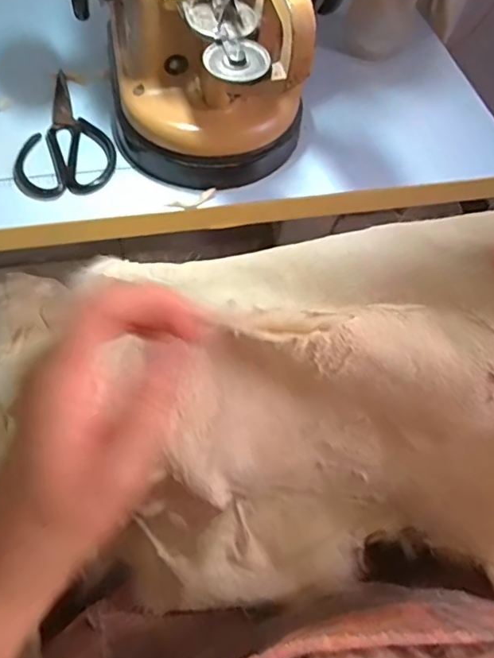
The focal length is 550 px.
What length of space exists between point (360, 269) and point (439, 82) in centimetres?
44.6

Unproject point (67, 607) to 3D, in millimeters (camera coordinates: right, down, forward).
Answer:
(-130, 190, 426)

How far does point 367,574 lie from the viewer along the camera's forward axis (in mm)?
409

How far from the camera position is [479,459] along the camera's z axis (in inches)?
13.22

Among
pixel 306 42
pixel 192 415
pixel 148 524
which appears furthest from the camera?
pixel 148 524

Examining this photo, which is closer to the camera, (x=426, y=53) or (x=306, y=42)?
(x=306, y=42)

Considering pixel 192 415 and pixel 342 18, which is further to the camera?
pixel 342 18

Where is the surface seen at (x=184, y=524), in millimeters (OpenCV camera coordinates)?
(-46, 128, 409)

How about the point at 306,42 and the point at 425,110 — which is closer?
the point at 306,42

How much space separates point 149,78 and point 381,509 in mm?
414

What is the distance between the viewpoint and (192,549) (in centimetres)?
40.3

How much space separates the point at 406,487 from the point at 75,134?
17.66 inches

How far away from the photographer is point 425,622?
0.964 ft

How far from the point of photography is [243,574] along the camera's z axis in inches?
15.82

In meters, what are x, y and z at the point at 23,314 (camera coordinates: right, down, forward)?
(-0.269, -0.020, 0.641)

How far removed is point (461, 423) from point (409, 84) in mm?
474

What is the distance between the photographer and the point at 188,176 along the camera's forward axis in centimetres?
53.7

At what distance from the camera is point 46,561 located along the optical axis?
0.808 ft

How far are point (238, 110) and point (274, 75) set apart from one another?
9.9 centimetres

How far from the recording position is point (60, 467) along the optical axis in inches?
9.31

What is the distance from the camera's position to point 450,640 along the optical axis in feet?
0.903

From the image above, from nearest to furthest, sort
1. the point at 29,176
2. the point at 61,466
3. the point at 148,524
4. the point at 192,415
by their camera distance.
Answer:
the point at 61,466 < the point at 192,415 < the point at 148,524 < the point at 29,176

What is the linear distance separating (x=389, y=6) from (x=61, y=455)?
637 millimetres
